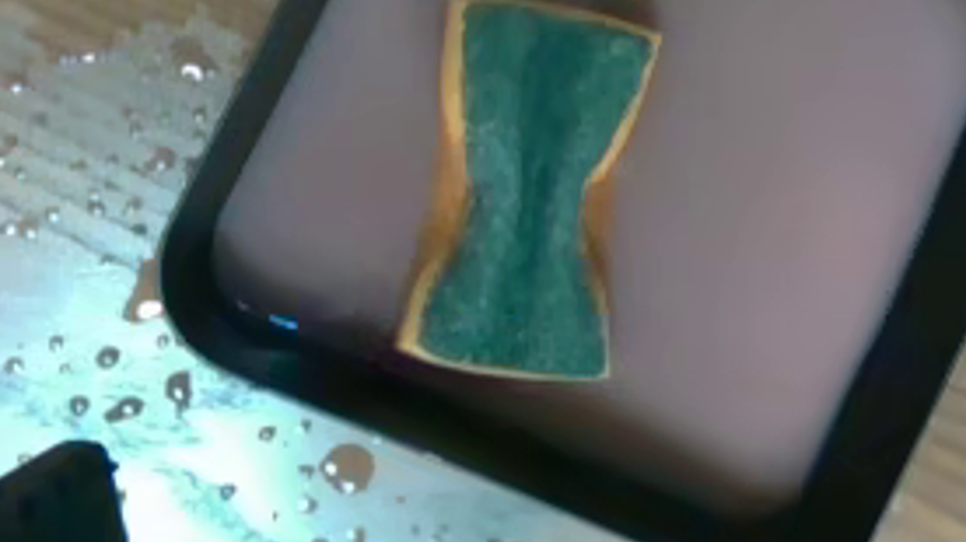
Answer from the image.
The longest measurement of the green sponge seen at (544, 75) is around 0.09 m.
